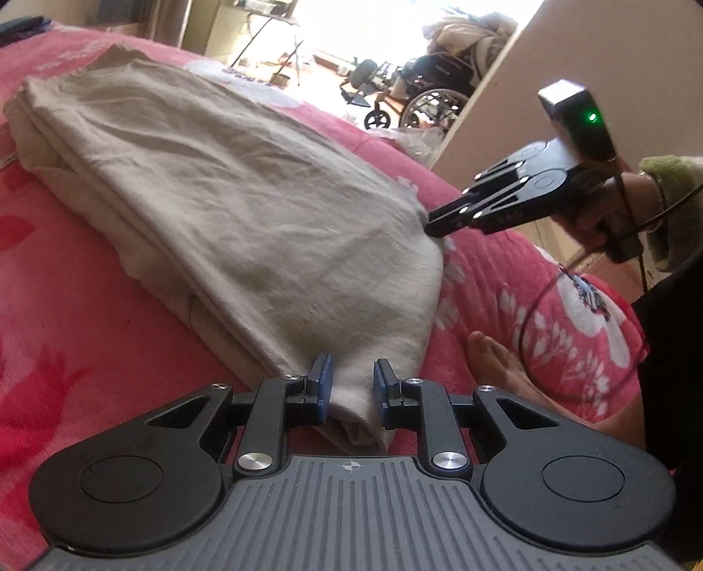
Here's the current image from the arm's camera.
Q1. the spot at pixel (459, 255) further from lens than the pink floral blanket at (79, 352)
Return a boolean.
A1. True

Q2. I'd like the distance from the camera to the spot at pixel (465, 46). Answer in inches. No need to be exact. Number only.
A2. 43

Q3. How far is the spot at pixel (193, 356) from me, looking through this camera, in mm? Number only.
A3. 138

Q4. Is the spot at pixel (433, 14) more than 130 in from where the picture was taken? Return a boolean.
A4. False

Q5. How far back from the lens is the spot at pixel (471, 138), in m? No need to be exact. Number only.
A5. 1.11

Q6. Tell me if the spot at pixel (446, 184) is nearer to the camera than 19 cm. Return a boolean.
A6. False

